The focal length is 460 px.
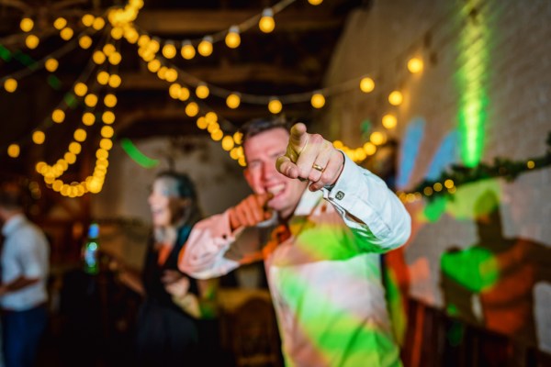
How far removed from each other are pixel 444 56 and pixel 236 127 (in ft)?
25.2

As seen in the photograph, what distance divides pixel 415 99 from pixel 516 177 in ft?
5.33

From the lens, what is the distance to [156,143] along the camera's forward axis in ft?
36.1

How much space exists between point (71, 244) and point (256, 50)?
500 centimetres

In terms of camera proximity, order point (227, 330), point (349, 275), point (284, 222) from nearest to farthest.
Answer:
1. point (349, 275)
2. point (284, 222)
3. point (227, 330)

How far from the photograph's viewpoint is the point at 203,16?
541 centimetres

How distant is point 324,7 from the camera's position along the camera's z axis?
5.56 metres

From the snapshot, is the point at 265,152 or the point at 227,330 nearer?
the point at 265,152

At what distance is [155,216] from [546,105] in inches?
88.9

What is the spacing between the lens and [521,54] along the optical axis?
206 cm

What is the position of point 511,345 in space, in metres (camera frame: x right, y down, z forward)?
(1.06, 0.72, 2.03)

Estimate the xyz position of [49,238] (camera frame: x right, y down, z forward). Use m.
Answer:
(-3.30, 0.80, 6.63)

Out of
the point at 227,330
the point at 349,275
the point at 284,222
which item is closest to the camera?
the point at 349,275

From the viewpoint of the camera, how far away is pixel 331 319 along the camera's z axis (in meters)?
1.31

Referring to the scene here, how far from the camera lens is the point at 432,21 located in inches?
123

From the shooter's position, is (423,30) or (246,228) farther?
(423,30)

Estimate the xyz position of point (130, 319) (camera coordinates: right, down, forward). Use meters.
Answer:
(-1.34, 1.26, 4.21)

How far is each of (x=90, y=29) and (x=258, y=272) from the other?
549cm

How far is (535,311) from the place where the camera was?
6.25ft

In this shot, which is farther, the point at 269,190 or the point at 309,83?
the point at 309,83

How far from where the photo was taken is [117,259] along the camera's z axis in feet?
10.4

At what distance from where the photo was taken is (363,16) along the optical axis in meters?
4.96

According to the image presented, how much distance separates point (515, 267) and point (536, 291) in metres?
0.18
